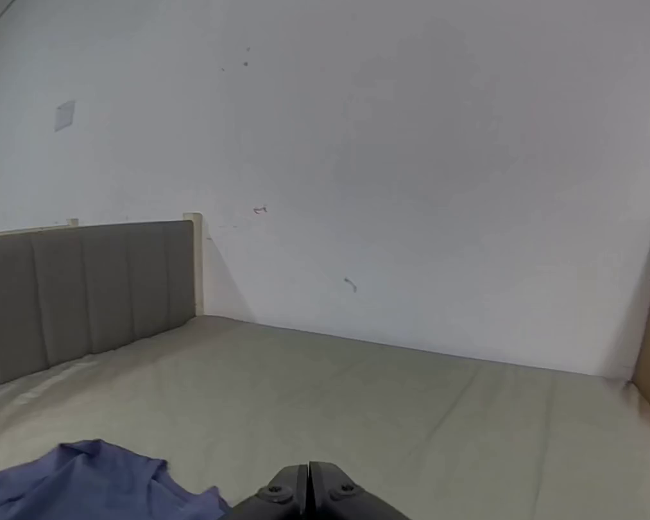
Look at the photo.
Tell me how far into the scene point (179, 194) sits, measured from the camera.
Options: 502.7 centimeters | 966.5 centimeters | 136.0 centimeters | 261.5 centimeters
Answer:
136.0 centimeters
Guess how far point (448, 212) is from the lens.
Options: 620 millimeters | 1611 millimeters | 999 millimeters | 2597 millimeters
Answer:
999 millimeters
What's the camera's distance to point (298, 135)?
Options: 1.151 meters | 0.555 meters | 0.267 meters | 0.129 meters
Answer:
1.151 meters
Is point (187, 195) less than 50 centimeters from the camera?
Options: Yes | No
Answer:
No
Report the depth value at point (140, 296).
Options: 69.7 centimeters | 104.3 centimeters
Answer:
104.3 centimeters
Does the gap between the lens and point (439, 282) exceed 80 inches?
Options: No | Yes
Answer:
No
